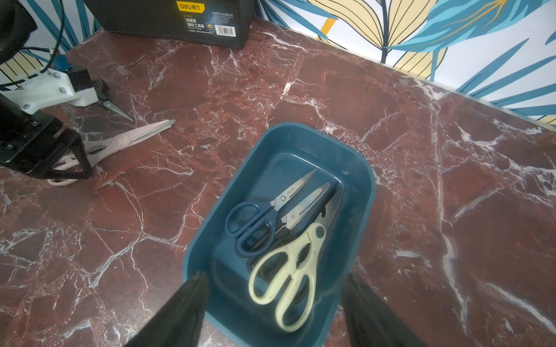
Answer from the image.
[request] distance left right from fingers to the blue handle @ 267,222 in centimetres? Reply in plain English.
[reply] I need to move sideways to line up with the blue handle @ 267,222, and the move is 1.0cm to the left.
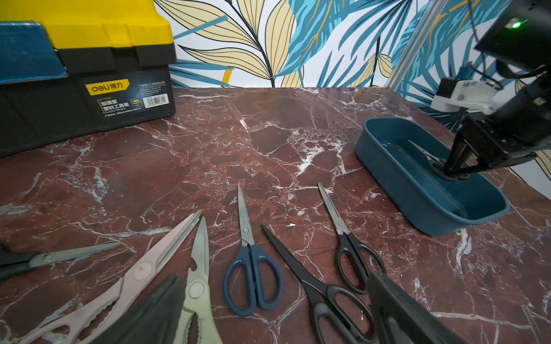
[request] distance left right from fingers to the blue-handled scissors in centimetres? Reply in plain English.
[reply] I need to move sideways to line up with the blue-handled scissors, and the move is 2.9cm to the left.
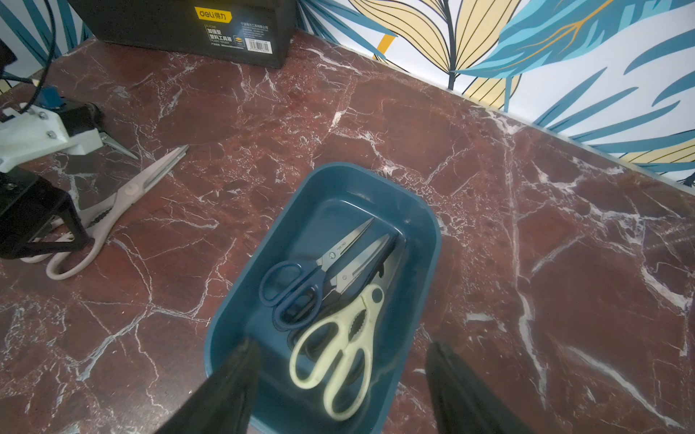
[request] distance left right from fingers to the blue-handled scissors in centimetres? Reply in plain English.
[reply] I need to move sideways to line up with the blue-handled scissors, and the move is 3.9cm to the left.
